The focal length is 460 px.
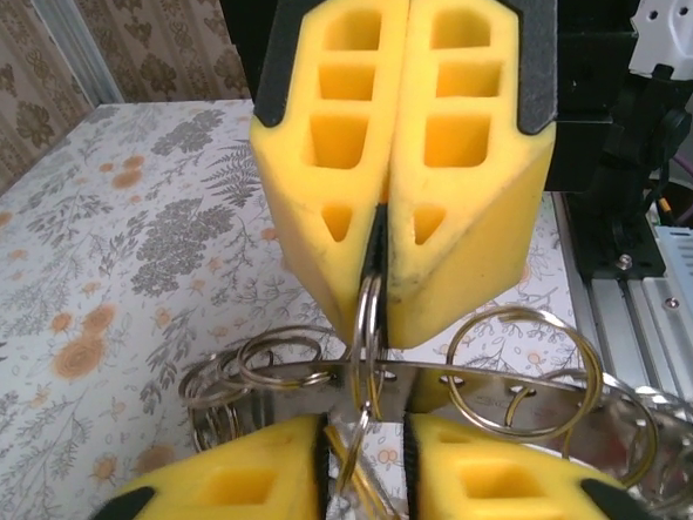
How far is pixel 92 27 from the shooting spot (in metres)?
0.76

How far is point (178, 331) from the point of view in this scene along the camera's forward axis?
422 mm

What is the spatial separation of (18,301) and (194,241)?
0.612ft

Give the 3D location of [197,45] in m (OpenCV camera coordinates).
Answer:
(-0.242, -0.349, 0.749)

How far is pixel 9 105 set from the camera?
680 mm

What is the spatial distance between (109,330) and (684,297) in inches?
20.29

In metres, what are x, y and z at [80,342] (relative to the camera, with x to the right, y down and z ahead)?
(-0.248, 0.077, 0.428)

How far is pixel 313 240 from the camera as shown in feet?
0.23

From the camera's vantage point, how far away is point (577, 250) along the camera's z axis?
41.9 cm

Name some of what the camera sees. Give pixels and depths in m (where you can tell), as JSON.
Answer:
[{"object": "keyring", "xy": [367, 358]}, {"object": "keys", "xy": [513, 394], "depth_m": 0.094}]

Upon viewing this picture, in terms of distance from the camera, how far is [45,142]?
739 mm

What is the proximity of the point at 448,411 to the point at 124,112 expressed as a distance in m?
0.82

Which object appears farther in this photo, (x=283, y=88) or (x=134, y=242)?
(x=134, y=242)

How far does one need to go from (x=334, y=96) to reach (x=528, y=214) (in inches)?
1.61

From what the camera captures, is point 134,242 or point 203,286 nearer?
point 203,286

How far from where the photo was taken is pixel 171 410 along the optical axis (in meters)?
0.37

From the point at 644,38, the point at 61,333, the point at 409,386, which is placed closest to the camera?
the point at 409,386

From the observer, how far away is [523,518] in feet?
0.18
